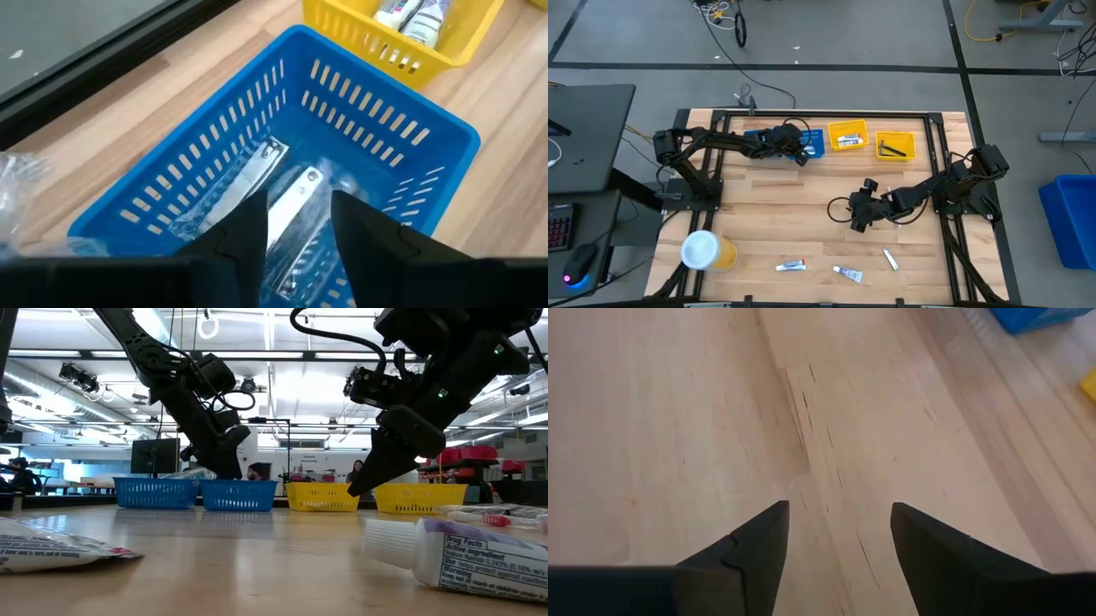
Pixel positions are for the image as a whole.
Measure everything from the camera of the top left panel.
Query: With respect to the gripper, is the blue tray at pixel (428, 120) located on the left or on the right?
Result: right
Query: Need the vertical delta between the gripper's pointing axis and the blue tray at pixel (428, 120) in gripper coordinates. Use inches.
Result: up by 1 in
